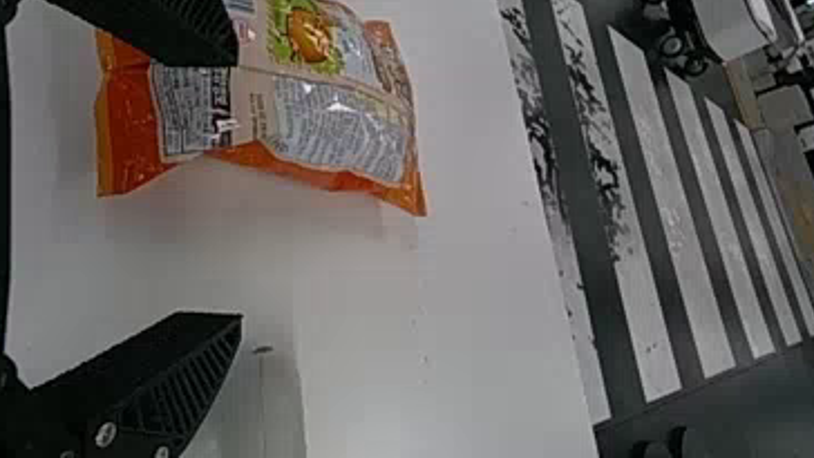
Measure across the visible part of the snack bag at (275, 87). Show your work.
Physical size ≈ 20.1 cm
Edges: (103, 76), (411, 96)
Size in pixels = √((411 − 103)² + (96 − 76)²) = 309 px
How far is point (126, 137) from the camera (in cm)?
25.1
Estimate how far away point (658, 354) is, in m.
2.28
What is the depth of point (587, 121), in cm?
254.0
